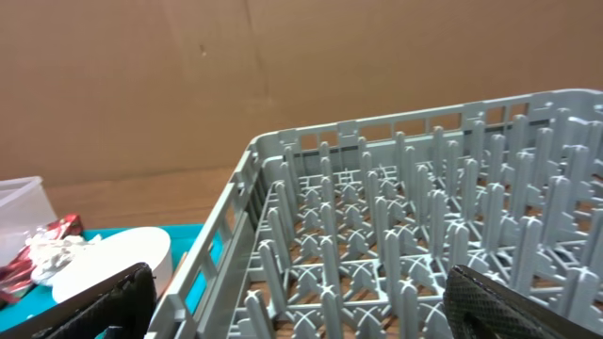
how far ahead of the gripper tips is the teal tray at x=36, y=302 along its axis Approx. 19.4 centimetres
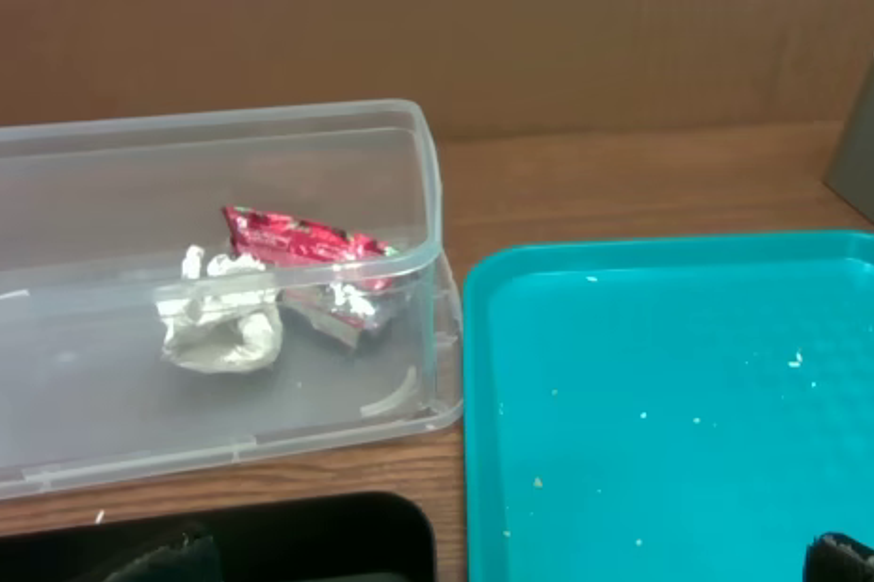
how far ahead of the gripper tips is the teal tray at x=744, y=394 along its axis Approx. 20.5 centimetres
